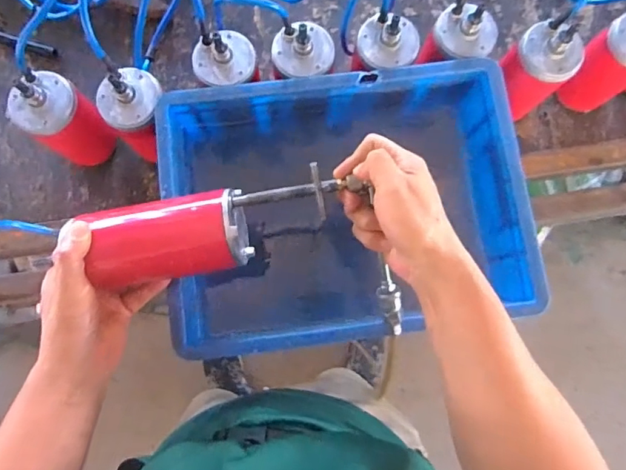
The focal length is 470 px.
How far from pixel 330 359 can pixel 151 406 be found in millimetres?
493

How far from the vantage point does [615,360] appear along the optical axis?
57.49 inches

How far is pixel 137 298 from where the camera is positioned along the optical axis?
0.49 m

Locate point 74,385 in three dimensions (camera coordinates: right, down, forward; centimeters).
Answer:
(-21.0, 13.1, 41.1)

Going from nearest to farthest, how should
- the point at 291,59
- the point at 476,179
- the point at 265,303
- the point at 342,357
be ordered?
the point at 291,59, the point at 476,179, the point at 265,303, the point at 342,357

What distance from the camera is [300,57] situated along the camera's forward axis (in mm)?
528

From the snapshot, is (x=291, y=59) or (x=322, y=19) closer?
(x=291, y=59)

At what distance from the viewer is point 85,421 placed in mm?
417

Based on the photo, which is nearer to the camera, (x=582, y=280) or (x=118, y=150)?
(x=118, y=150)

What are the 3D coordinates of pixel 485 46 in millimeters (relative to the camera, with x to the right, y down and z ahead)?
(202, -222, 543)

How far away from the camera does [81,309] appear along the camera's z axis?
0.42 meters

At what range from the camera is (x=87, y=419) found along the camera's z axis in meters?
0.42

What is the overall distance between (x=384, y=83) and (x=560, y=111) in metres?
0.31

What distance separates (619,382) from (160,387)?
1.35m

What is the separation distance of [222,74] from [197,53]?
39 mm

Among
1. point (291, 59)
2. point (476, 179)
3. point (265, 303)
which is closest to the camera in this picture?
point (291, 59)

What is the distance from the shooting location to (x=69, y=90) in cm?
52.2

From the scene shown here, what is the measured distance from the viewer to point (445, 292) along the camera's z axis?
38.7 cm

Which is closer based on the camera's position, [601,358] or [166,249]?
[166,249]

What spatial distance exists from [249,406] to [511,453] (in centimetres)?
25.9

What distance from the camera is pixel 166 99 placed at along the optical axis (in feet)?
1.71

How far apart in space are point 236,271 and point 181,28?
1.227ft

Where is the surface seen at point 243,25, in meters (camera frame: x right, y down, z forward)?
(-0.105, -0.314, 0.685)
